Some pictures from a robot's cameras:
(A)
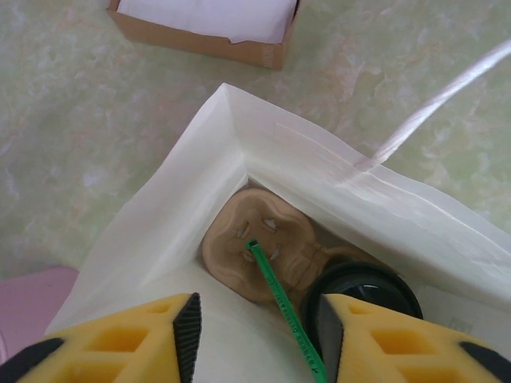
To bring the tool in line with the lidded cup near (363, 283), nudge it right.
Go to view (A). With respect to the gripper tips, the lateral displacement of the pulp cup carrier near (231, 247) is 3.1 cm to the left.
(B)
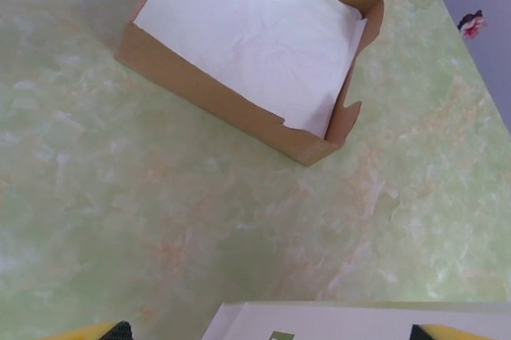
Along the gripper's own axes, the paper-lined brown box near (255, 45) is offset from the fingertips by 1.6 cm to the left, 1.9 cm up and 32.3 cm forward.
